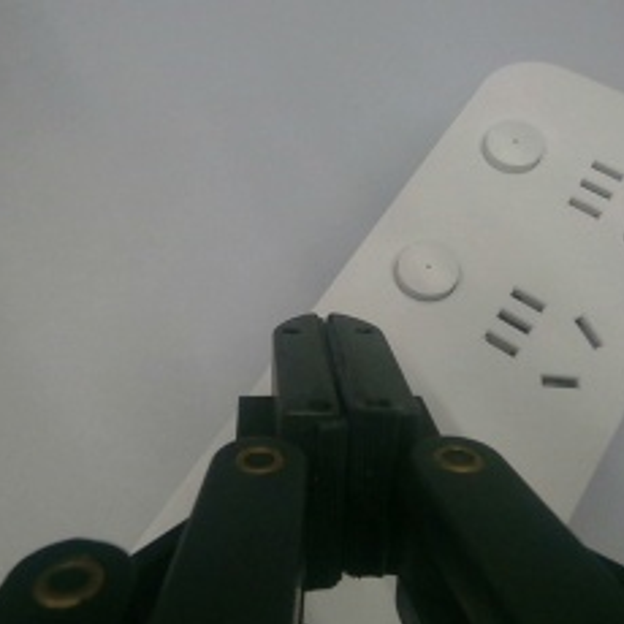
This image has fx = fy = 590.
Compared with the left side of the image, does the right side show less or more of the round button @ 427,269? more
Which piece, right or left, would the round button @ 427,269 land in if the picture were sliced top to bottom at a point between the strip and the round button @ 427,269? left
